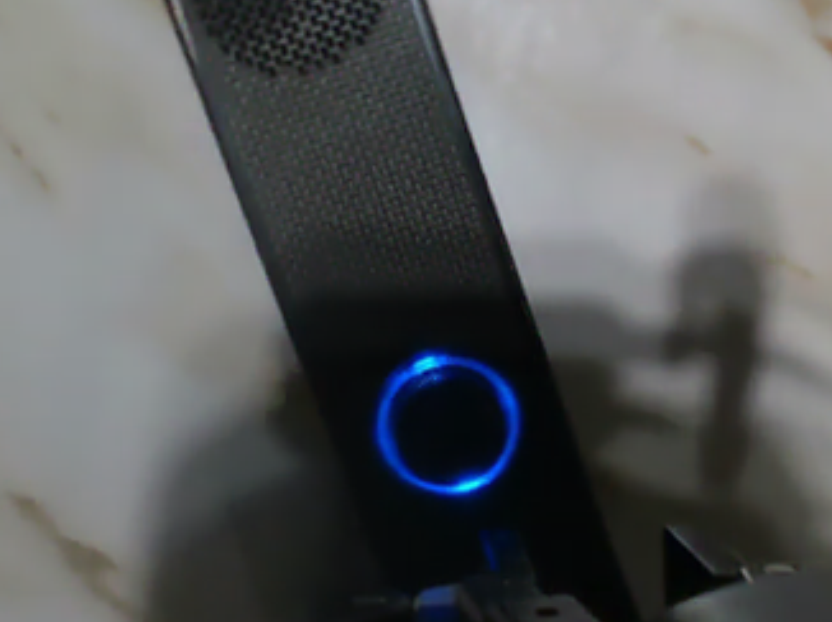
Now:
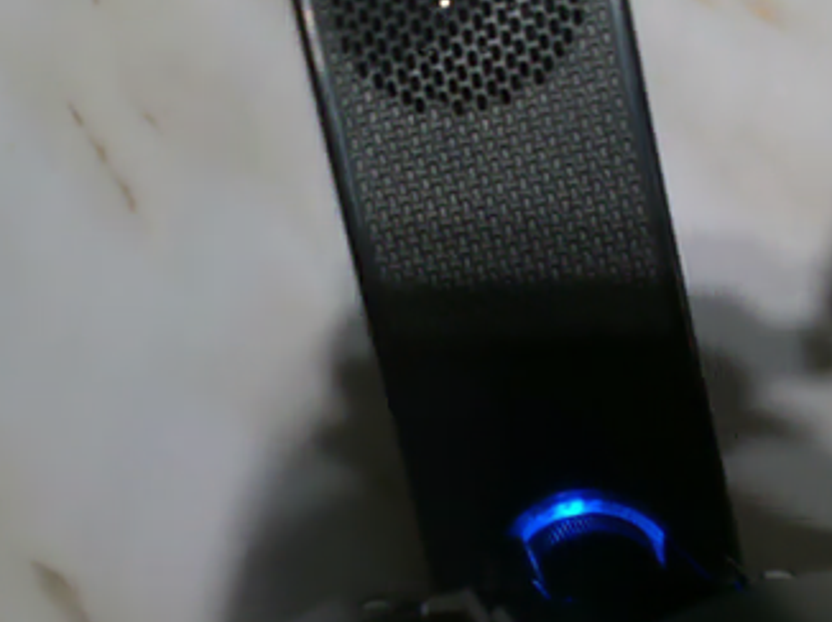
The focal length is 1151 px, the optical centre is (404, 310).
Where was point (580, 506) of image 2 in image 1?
[435, 359]
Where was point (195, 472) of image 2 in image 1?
[135, 400]
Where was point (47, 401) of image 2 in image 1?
[3, 359]
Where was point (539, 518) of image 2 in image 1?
[406, 373]
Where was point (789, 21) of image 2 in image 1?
out of view
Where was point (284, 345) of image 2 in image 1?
[194, 286]
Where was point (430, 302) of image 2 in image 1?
[301, 221]
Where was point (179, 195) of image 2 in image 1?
[91, 175]
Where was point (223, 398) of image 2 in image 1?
[149, 336]
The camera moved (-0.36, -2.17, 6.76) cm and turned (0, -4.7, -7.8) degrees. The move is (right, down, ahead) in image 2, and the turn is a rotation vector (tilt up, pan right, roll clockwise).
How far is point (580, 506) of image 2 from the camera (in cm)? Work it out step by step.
Same point in image 1: (435, 359)
Lens distortion: small
Without the rotation = (435, 359) rotated by (0, 4.7, 7.8) degrees = (523, 369)
Shift in y = 369 - 506 = -137 px
Pixels from centre = 369 - 310 = 59 px
Depth = (focal length · move down - pixels from centre · move ahead) / shift = (1151 · (-2.17) - 59 · 6.76) / (-137) = (-2497.67 - 398.84) / (-137) = -2896.51 / (-137) = 21.1 cm
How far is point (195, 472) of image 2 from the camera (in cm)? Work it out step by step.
Same point in image 1: (135, 400)
Lens distortion: small
Without the rotation = (135, 400) rotated by (0, 4.7, 7.8) degrees = (223, 368)
Shift in y = 368 - 472 = -104 px
Pixels from centre = 368 - 310 = 58 px
Depth = (focal length · move down - pixels from centre · move ahead) / shift = (1151 · (-2.17) - 58 · 6.76) / (-104) = (-2497.67 - 392.08) / (-104) = -2889.75 / (-104) = 27.8 cm
